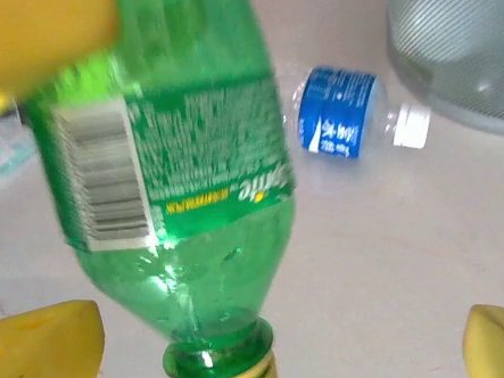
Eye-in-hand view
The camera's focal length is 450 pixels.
Q1. For the longest reach from an image edge to the barcode, should the arm enter from the right or left edge?
Options: left | right
A1. right

Q2. The barcode would fall on which page of a book spread, right or left, if the image is printed mirrored?
Options: left | right
A2. right

